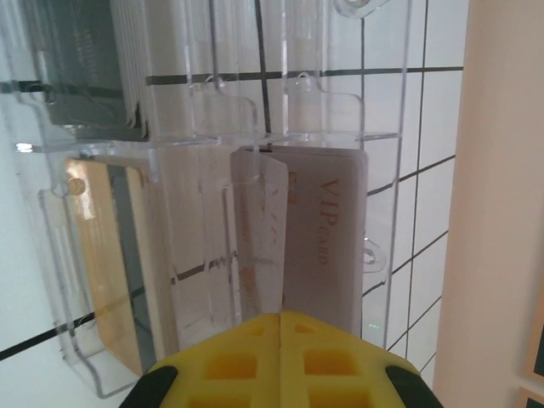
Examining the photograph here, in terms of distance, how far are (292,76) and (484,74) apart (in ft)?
0.976

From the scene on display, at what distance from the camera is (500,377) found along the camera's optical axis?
1.528 ft

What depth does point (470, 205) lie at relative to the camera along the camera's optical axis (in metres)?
0.429

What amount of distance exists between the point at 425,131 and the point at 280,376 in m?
0.338

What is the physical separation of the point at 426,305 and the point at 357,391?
435 millimetres

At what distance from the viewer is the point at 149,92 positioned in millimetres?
151

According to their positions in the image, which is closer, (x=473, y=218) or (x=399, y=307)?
(x=399, y=307)

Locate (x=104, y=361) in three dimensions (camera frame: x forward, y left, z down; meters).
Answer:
(0.161, 0.081, 0.075)

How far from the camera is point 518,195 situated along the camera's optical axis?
392mm

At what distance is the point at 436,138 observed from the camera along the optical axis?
0.361 meters

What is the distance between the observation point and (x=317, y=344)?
0.072 m

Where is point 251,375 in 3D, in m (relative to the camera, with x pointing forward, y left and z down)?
(0.070, 0.004, 0.035)

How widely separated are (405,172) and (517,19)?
8.20 inches

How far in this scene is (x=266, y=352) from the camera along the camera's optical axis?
6.9cm

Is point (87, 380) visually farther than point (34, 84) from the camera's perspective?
Yes

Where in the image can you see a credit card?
(259,229)

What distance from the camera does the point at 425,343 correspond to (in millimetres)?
463

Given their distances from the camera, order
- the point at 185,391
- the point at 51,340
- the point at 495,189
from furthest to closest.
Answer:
the point at 495,189 → the point at 51,340 → the point at 185,391
